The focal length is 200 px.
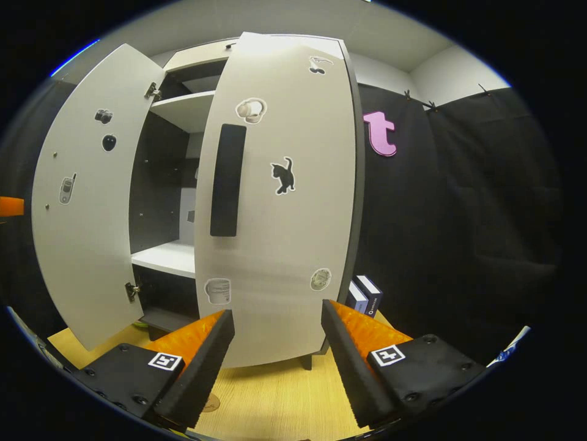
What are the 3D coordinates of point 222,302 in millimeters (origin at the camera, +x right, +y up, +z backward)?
(-113, -153, -278)

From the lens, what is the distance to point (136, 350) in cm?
5.0

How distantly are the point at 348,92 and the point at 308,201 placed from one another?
0.304 metres

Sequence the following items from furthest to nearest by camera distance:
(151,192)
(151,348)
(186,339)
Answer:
(151,192) > (186,339) > (151,348)

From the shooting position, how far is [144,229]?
0.411 meters

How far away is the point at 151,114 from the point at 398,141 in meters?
1.096

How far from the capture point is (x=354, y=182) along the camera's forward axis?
350 millimetres

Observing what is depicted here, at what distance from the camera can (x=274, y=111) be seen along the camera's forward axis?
10.97 inches

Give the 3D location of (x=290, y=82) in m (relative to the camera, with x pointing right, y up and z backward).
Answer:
(0.004, 0.296, -0.282)

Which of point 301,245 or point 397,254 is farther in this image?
point 397,254

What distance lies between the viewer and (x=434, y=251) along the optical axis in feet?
2.837

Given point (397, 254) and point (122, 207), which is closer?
point (122, 207)

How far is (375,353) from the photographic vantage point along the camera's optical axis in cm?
6.6

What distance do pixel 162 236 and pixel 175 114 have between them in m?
0.427

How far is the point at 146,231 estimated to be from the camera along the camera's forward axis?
41.9cm

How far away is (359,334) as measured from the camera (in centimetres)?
9.2

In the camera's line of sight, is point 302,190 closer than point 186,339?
No

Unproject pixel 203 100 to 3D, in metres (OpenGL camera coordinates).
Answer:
(-0.211, 0.344, -0.359)

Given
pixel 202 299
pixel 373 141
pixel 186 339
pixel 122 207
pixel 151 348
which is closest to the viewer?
pixel 151 348

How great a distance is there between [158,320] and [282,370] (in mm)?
387

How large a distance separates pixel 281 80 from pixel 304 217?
11.63 inches

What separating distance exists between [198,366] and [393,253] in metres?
0.991

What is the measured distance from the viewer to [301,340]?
35.7 cm
